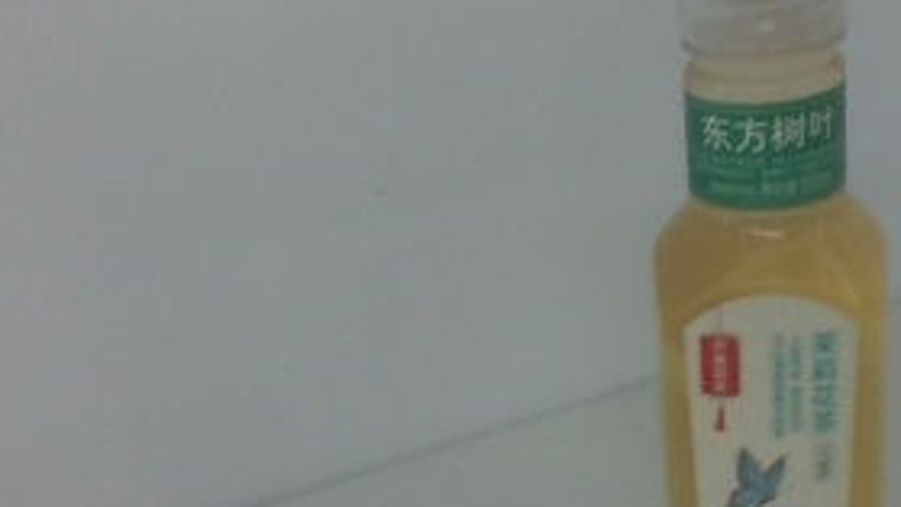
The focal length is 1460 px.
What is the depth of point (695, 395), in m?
0.385
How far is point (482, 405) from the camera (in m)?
0.574
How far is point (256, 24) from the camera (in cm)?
47.1
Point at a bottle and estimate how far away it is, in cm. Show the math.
Location: (773, 289)
Opposite edges: (660, 316), (883, 316)
Apparent size = 883 - 660 = 223 px
Actual size: about 5.7 cm
Distance = focal length * actual size / apparent size = 1460 * 5.7 / 223 = 37.3 cm
